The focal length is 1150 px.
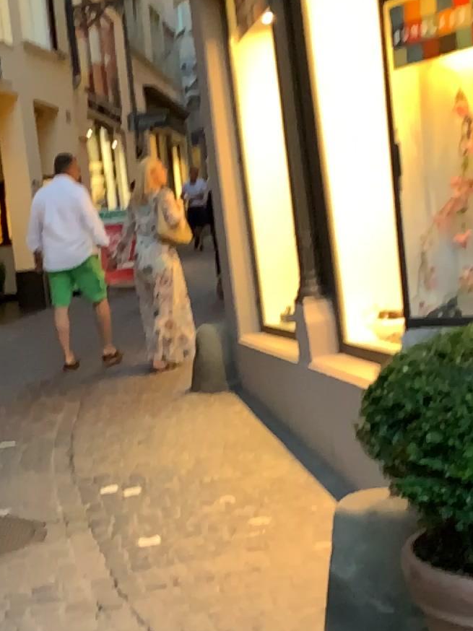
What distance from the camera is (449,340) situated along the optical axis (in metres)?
2.74

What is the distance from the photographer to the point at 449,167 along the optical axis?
3.42 m

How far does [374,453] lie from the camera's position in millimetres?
2690

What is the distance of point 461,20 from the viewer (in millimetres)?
3142
